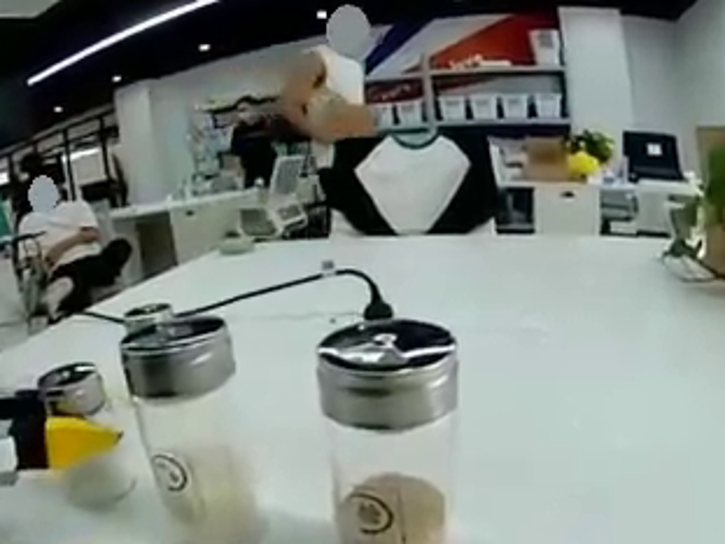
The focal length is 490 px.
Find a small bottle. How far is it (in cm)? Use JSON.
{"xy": [176, 360], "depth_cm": 20.8}
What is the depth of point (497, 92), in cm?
402.0
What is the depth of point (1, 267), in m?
2.03
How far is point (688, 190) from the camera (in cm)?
200.9
